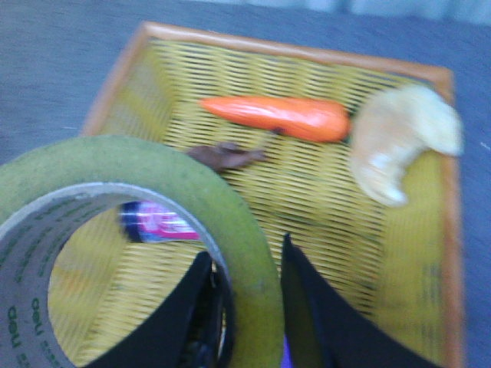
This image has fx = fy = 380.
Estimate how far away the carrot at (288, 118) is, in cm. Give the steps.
True span ≈ 13.2 cm
Edge pixels: (211, 112), (349, 123)
Apparent span = √((349 − 211)² + (123 − 112)²) = 138 px
Depth = focal length × true span / apparent span = 380 × 13.2 / 138 = 36.3 cm
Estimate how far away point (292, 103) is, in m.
0.35
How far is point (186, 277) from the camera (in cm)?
9.5
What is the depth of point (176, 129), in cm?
38.4
